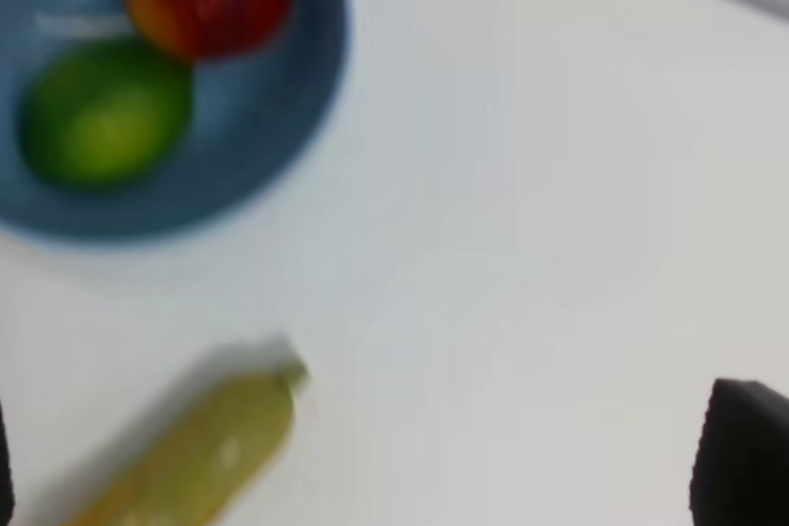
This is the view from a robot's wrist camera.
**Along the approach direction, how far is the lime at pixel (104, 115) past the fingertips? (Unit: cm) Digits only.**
28.4

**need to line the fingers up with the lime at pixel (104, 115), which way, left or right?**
left

